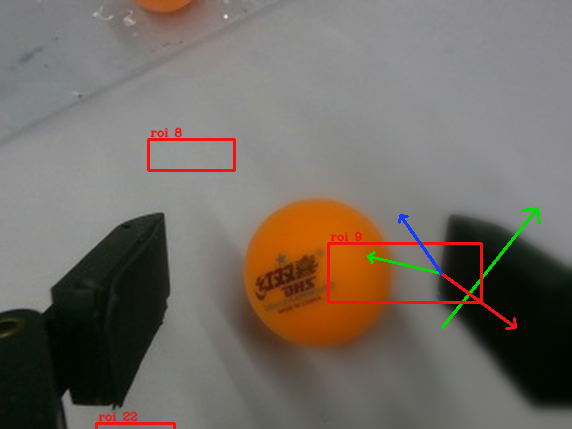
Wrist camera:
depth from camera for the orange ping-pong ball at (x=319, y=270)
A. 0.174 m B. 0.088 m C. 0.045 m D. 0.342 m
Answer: B
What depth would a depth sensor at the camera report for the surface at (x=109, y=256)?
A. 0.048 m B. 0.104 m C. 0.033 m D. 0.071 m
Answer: D
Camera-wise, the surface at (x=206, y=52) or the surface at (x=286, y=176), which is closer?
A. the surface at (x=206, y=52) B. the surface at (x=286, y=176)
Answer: B
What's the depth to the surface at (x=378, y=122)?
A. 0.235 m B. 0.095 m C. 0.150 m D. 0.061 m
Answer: C
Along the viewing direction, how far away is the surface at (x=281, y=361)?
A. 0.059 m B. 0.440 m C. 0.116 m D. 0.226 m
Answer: C
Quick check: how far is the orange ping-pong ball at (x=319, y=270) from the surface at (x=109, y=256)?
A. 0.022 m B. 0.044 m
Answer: B
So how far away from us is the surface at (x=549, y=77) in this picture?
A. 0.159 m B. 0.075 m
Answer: A
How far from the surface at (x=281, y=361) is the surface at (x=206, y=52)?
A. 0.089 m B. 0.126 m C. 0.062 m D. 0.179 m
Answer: B
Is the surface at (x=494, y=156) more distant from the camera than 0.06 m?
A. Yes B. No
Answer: A
